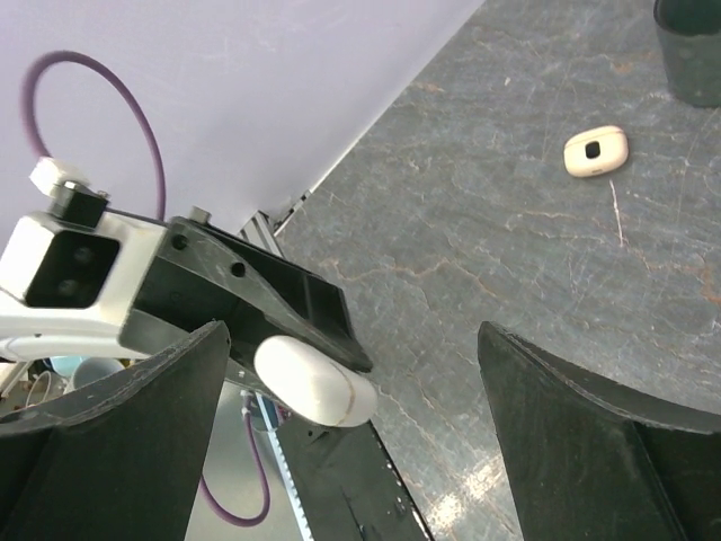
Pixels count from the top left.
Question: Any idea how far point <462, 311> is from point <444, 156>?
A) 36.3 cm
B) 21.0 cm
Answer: B

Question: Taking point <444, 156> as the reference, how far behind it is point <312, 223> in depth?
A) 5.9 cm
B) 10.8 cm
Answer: B

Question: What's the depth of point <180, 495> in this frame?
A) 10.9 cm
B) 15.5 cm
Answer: A

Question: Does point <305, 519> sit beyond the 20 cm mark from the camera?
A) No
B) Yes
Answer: B

